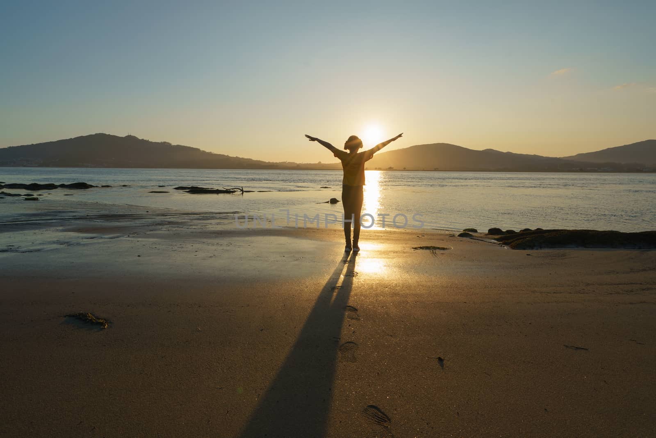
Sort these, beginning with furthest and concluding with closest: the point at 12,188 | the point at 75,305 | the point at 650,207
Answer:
the point at 12,188, the point at 650,207, the point at 75,305

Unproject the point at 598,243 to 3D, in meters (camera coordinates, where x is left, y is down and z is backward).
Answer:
(-5.70, 0.51, -8.09)

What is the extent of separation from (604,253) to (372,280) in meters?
4.83

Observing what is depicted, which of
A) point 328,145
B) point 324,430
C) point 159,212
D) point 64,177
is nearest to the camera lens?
point 324,430

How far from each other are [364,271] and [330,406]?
3.86m

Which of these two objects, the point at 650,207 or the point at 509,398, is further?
the point at 650,207

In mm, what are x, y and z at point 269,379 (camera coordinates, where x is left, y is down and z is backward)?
(426, 1168, -2799)

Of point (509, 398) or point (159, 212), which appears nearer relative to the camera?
point (509, 398)

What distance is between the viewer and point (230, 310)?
13.8ft

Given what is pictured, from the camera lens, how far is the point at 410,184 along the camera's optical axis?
221ft

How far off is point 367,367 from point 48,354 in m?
2.58

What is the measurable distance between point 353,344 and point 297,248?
5.28 m

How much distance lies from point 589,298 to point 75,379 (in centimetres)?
540

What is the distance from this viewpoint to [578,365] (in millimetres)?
3041

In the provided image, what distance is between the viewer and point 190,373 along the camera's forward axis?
9.44ft

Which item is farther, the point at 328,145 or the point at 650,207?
the point at 650,207

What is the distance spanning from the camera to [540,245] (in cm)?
852

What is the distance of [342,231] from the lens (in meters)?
12.0

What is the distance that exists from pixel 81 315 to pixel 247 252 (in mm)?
4011

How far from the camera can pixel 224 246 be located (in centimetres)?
863

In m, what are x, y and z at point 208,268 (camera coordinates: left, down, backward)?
(1.96, 0.81, -6.30)

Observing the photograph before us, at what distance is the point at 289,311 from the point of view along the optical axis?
4.24m

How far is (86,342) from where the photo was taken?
3340mm
